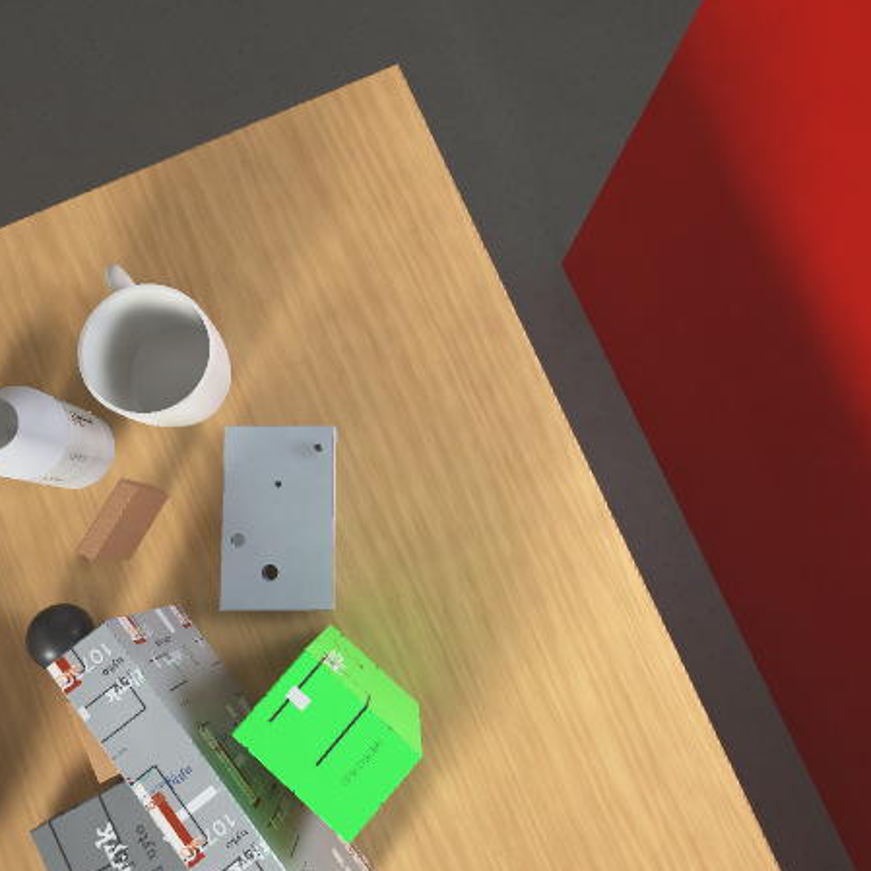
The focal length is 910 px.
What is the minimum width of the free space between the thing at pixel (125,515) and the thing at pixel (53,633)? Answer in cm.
4 centimetres

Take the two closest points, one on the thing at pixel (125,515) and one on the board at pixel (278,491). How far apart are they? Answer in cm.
4 centimetres

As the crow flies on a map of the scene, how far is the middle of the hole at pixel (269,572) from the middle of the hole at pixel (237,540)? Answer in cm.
3 centimetres

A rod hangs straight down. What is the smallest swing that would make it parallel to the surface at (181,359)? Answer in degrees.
90 degrees

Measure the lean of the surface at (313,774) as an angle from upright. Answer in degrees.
90 degrees

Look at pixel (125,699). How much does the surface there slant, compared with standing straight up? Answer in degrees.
90 degrees

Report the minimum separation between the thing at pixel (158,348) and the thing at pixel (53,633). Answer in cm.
13 centimetres

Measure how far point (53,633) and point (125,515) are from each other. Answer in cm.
9 centimetres

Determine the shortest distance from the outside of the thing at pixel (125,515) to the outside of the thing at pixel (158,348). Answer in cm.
4 centimetres

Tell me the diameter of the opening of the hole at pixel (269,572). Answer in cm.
1 centimetre

